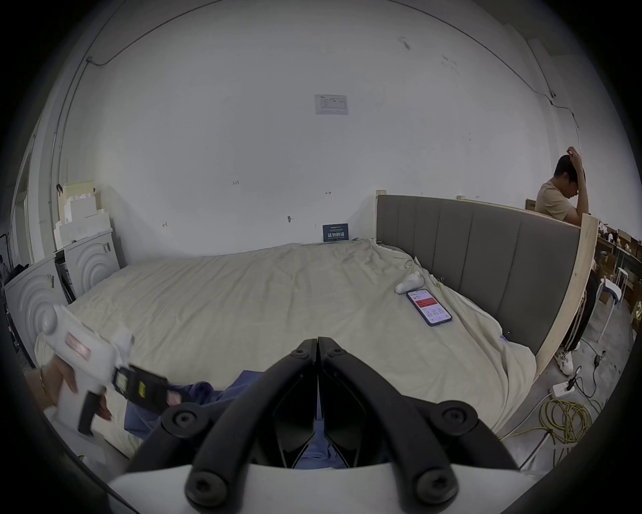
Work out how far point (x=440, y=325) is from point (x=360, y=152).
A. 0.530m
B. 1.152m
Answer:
B.
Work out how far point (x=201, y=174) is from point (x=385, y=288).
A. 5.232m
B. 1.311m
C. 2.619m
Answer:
B.
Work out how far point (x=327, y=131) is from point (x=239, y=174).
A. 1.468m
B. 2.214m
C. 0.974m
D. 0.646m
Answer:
D.
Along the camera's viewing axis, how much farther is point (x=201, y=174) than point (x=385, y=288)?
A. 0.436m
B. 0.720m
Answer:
A.
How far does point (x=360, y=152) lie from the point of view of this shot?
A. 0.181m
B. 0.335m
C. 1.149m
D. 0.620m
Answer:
C.
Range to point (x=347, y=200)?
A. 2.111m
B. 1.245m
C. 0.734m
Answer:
B.
